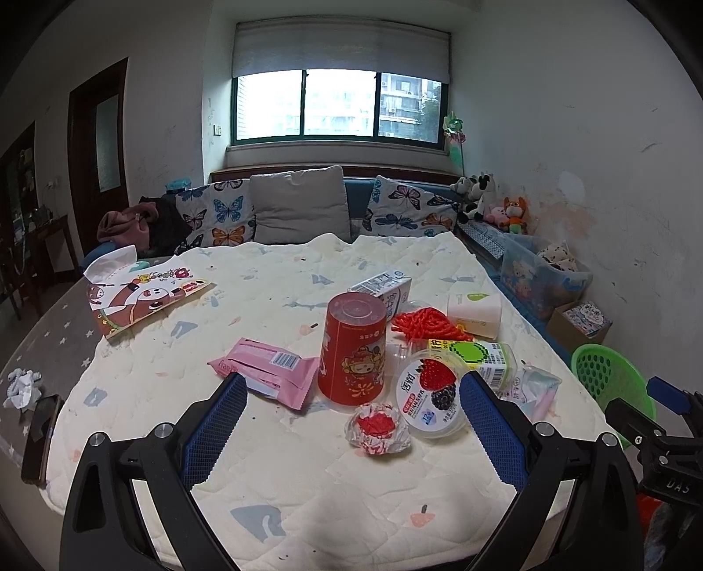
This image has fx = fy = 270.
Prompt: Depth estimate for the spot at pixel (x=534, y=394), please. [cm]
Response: 25.7cm

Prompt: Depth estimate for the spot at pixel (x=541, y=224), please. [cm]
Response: 118.9cm

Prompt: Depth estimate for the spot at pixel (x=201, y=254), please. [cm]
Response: 63.5cm

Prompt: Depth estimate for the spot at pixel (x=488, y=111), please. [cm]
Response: 145.2cm

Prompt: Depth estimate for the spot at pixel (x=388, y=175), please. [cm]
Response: 194.2cm

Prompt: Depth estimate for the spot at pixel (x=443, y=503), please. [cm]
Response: 18.5cm

